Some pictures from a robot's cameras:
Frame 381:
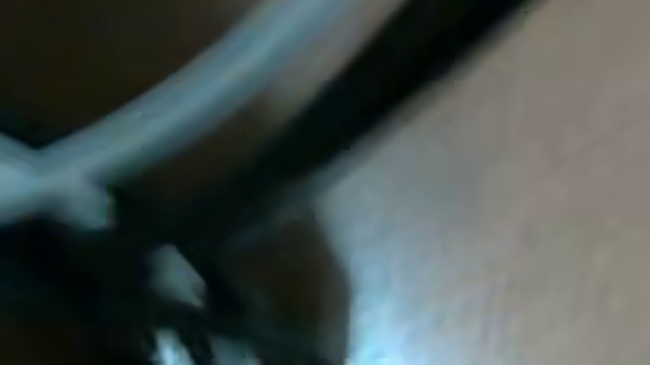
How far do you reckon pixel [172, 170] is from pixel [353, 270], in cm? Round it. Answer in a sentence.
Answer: Between pixel [172, 170] and pixel [353, 270], the distance is 3 cm.
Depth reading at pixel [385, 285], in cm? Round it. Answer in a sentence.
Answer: The camera is separated from pixel [385, 285] by 10 cm.
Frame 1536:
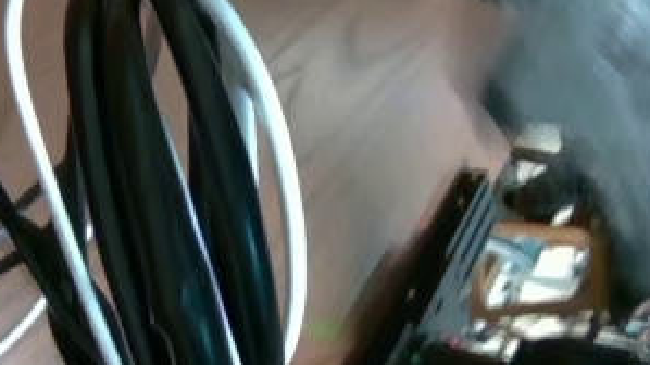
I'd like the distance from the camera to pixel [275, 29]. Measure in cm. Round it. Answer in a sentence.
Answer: In camera coordinates, pixel [275, 29] has a depth of 38 cm.
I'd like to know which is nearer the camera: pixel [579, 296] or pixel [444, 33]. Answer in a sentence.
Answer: Between pixel [579, 296] and pixel [444, 33], the one more in the foreground is pixel [444, 33].
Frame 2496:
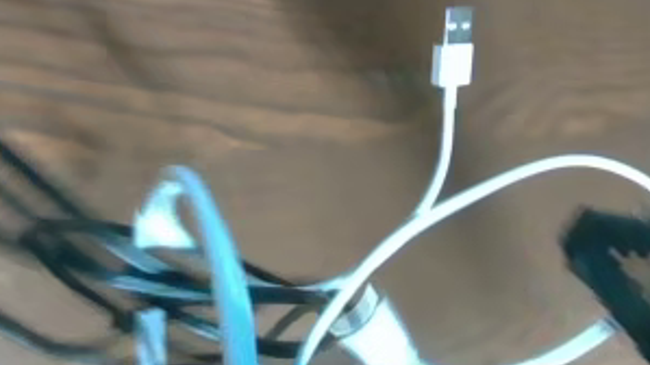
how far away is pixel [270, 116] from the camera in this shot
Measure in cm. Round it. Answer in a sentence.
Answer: Judging by eye, pixel [270, 116] is 42 cm from the camera.
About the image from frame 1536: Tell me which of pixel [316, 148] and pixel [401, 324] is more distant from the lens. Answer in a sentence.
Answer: Depth comparison of pixel [316, 148] and pixel [401, 324]: the farther is pixel [401, 324].
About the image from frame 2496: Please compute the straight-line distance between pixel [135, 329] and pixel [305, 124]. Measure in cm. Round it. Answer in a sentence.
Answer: A straight line from pixel [135, 329] to pixel [305, 124] would be 16 cm long.
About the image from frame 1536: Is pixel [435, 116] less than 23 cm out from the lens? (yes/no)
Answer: No.
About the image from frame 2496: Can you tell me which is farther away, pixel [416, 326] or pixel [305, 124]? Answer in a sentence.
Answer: Of pixel [416, 326] and pixel [305, 124], the more distant from the viewpoint is pixel [416, 326].
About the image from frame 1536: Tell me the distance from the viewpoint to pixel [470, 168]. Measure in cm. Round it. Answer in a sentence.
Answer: Pixel [470, 168] lies at roughly 65 cm from the camera.
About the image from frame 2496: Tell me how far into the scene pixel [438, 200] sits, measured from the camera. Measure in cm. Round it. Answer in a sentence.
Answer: Along the camera's viewing axis, pixel [438, 200] is 55 cm out.
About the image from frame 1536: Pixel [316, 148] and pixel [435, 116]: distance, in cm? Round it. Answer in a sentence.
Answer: The real-world distance between pixel [316, 148] and pixel [435, 116] is approximately 18 cm.
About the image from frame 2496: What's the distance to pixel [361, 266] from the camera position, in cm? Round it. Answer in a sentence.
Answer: The camera sees pixel [361, 266] at a depth of 48 cm.
